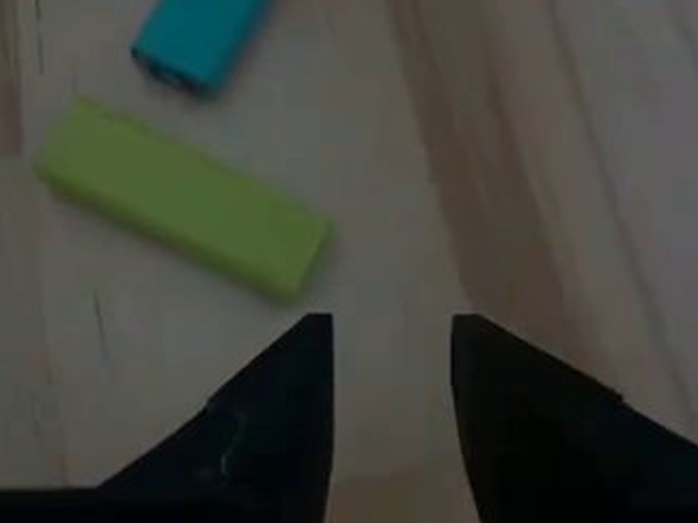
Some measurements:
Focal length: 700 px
The yellow-green block at x=186, y=199 would end up on which side, left or right, if the picture were turned through 360°? Format: JSON

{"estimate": "left"}

Pulling the yellow-green block at x=186, y=199 toward the side edge of the photo it's closest to: right or left? Format: JSON

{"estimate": "left"}

